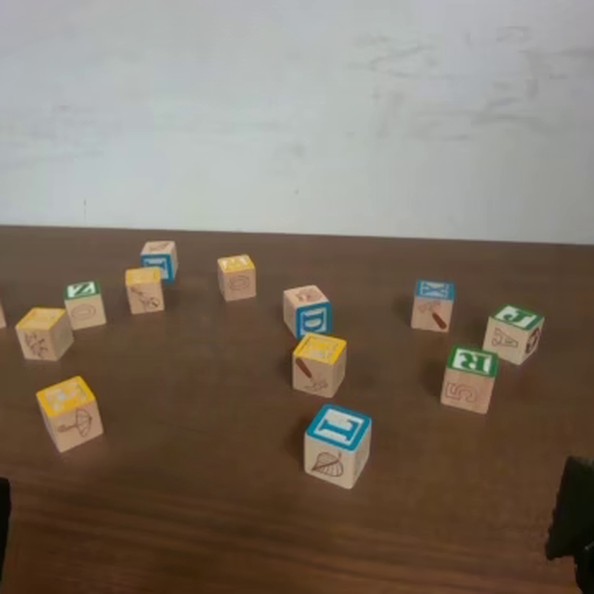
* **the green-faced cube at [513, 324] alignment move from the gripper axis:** 0.197 m to the right and 0.119 m down
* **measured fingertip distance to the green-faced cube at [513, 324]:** 0.372 m
